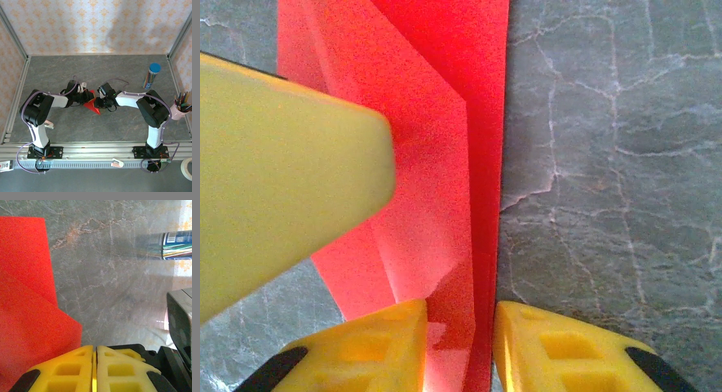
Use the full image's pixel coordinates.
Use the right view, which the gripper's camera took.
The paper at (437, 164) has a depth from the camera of 88mm.
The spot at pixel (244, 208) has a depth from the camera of 37mm.
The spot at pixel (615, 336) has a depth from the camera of 68mm.
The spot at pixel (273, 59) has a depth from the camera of 127mm.
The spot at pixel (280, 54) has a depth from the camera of 118mm.
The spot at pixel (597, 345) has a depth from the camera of 65mm.
